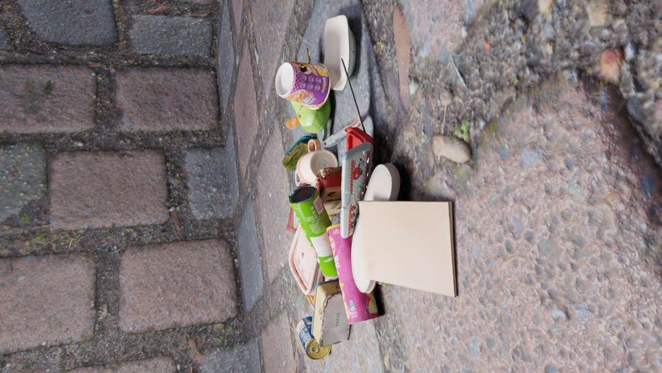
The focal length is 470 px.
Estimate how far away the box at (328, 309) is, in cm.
117.5
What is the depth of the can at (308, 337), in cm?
137.5
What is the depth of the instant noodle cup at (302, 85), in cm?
112.6
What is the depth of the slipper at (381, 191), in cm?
92.2
